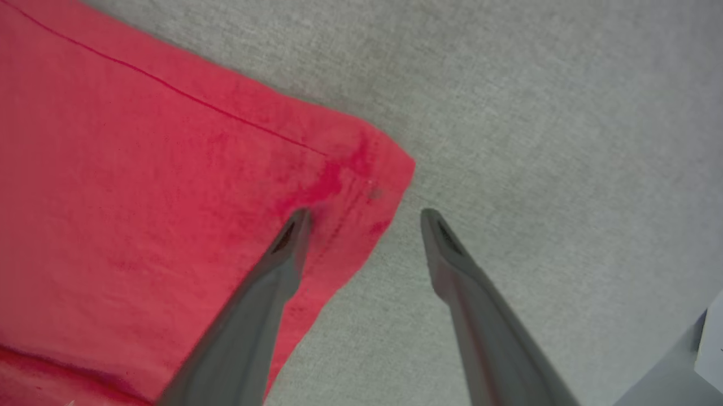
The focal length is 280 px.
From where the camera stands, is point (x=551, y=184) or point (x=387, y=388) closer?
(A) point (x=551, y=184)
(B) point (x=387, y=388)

A

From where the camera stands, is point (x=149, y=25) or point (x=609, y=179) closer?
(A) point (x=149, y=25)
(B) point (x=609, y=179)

A

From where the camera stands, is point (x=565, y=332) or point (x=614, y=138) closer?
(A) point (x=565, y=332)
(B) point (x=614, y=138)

B

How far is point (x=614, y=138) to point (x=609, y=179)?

2.1 centimeters

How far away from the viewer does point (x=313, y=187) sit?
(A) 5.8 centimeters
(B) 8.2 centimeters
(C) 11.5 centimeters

C

